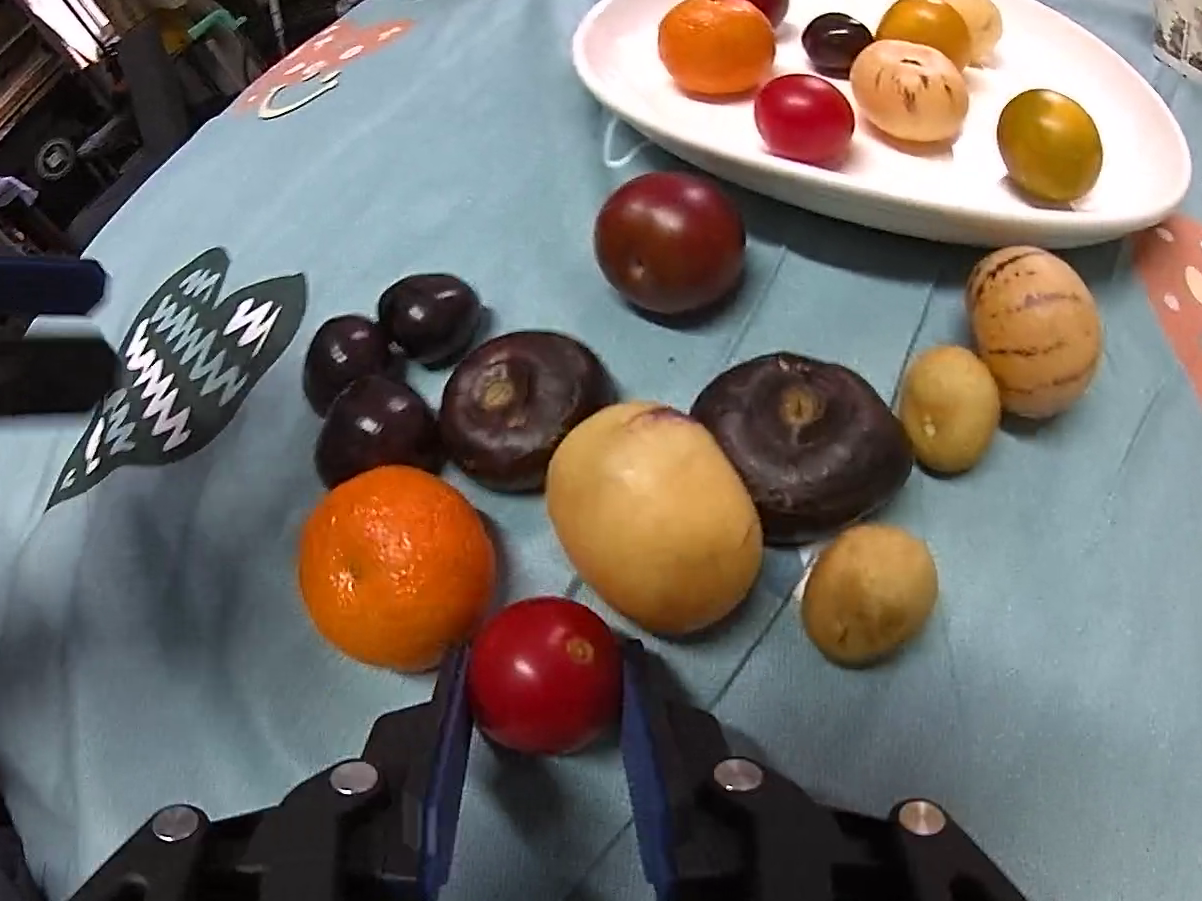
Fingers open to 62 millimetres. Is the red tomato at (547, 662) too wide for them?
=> no
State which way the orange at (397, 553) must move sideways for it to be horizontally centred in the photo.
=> right
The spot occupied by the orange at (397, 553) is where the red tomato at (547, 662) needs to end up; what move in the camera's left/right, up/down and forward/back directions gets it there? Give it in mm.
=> 29 millimetres to the left, 18 millimetres up, 11 millimetres forward
